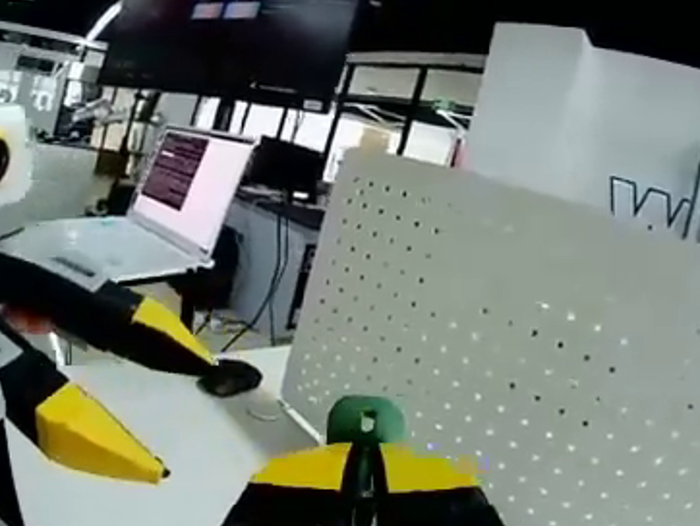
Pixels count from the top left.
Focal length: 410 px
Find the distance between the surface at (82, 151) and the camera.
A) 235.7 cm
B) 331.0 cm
B) 331.0 cm
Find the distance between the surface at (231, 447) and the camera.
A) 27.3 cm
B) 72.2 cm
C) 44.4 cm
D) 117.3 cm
C) 44.4 cm
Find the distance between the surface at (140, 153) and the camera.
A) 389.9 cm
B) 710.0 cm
A) 389.9 cm
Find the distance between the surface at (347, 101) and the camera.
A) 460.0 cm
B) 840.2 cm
A) 460.0 cm
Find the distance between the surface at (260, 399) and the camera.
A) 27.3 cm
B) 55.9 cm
B) 55.9 cm
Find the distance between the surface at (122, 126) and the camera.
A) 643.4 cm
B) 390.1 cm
B) 390.1 cm
